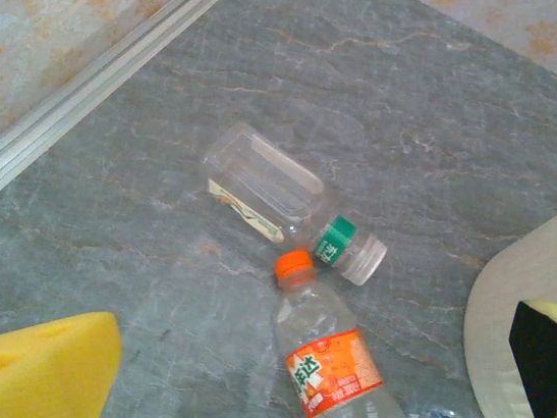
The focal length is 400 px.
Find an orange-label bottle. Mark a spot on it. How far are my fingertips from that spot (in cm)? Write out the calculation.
Where the fingertips would meet: pixel (313, 322), depth ≈ 9.4 cm
Orange-label bottle: pixel (332, 369), depth ≈ 26.1 cm
Ahead = object depth - fingertip depth = 26.1 - 9.4 = 16.7 cm
Right of the fingertips ≈ 1.4 cm
Down from the fingertips ≈ 9.3 cm
Straight-line distance = √(ahead² + right² + down²) = √(16.7² + 1.4² + 9.3²) = 19.2 cm
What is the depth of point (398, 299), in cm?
34.6
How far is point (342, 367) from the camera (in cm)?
26.2
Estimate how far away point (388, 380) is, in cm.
31.4
